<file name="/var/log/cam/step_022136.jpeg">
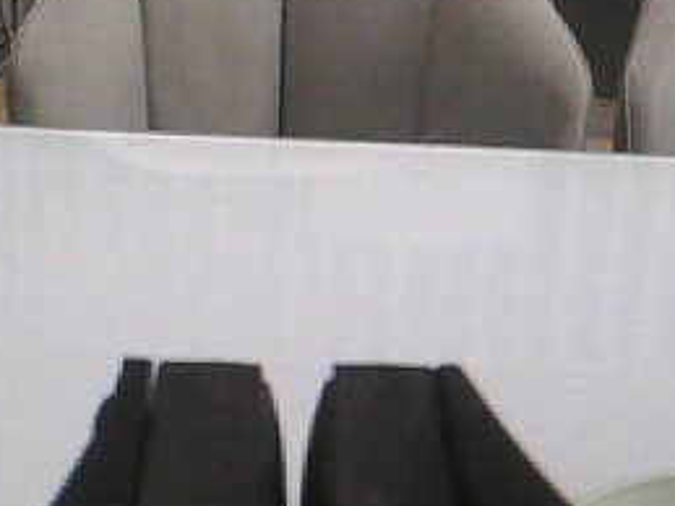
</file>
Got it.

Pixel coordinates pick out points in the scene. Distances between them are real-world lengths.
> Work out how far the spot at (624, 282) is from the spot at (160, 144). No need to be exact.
33 centimeters
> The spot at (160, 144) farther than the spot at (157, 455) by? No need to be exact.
76 centimeters
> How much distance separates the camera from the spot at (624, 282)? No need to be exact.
69 centimeters
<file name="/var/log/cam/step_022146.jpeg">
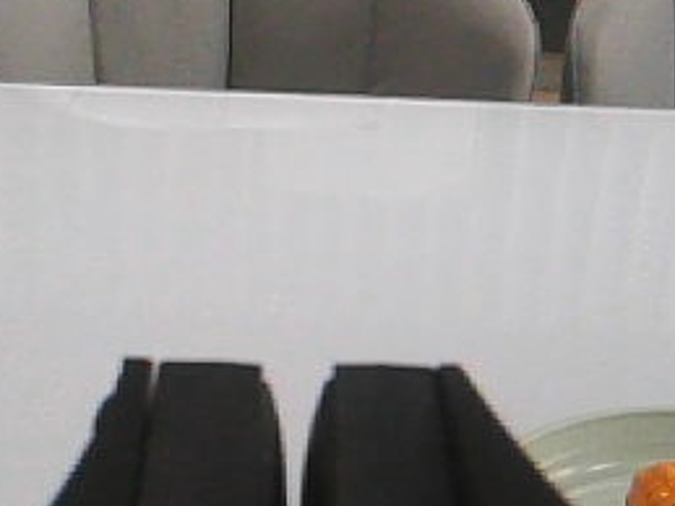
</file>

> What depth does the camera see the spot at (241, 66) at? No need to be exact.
114 centimeters
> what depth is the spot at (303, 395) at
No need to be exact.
52 centimeters
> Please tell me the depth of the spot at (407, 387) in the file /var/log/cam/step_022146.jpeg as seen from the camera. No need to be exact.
11 centimeters
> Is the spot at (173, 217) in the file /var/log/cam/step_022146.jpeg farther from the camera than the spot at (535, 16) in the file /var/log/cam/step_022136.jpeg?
No
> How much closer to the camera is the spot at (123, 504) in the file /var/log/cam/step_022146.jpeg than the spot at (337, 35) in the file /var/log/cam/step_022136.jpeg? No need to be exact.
105 centimeters
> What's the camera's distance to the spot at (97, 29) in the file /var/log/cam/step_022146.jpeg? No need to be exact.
108 centimeters
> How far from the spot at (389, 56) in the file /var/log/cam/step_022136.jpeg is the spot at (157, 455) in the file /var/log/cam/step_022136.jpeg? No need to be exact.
105 centimeters
